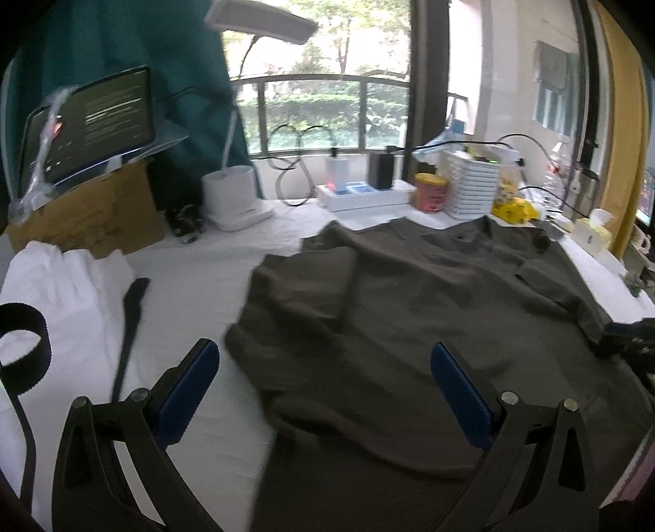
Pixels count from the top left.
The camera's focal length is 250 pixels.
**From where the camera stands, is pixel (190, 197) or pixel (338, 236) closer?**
pixel (338, 236)

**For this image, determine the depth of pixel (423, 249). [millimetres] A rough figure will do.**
317 mm

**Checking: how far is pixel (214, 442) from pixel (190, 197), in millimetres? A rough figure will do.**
401 mm

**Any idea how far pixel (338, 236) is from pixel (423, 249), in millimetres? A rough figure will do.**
116 mm

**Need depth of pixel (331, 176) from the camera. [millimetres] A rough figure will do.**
411 mm

